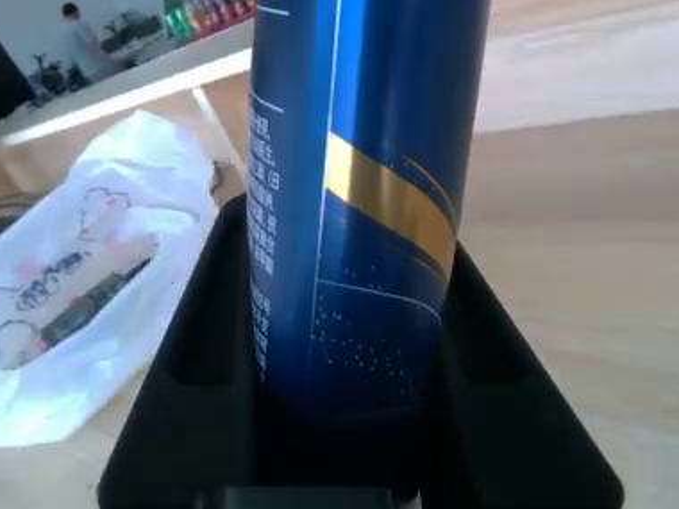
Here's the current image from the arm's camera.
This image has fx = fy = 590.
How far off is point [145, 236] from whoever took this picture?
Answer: approximately 60.6 centimetres
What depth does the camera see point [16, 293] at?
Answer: approximately 60.4 centimetres
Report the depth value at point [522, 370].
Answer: approximately 8.6 centimetres
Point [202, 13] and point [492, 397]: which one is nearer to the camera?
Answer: point [492, 397]
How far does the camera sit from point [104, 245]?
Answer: approximately 65.9 centimetres
